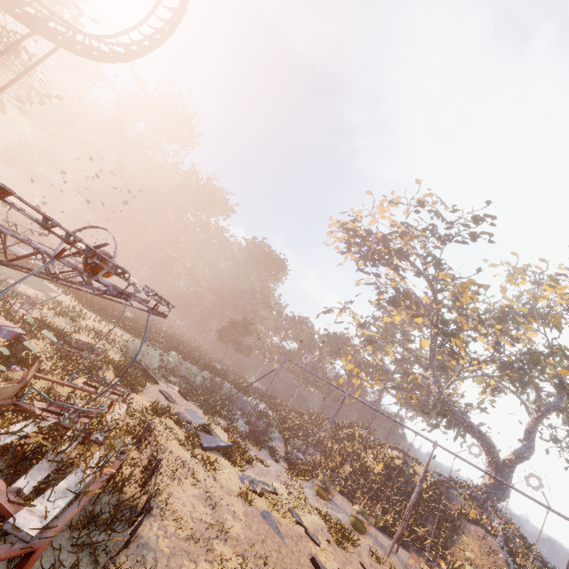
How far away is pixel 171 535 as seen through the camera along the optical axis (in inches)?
242

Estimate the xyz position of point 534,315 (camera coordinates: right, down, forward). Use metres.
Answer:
(18.87, 2.31, 21.45)

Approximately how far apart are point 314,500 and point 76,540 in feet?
49.2

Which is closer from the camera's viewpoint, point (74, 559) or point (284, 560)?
point (74, 559)

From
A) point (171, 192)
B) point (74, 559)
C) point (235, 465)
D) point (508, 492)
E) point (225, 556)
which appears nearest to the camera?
point (74, 559)

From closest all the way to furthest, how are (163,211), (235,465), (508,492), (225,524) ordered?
(225,524) → (235,465) → (508,492) → (163,211)

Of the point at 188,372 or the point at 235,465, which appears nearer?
the point at 235,465

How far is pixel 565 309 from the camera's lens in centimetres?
2547

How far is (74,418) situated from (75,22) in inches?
1172

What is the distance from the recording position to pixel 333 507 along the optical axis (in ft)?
57.5

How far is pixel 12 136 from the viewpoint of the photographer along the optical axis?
226 ft

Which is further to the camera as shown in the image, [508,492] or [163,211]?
[163,211]

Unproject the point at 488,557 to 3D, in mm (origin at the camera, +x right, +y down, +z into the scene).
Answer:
(13033, 17462, 18172)

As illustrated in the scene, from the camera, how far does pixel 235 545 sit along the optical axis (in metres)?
7.16

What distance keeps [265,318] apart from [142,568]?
2223 inches

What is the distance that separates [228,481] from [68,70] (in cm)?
6309

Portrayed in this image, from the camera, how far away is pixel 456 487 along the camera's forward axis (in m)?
23.7

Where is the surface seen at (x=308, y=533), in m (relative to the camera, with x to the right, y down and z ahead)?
(0.95, 9.70, 11.06)

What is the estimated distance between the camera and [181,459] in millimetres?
9703

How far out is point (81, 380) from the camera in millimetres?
10766

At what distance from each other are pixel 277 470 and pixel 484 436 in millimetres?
19835

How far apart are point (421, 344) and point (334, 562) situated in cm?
2039

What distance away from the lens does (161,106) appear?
2376 inches
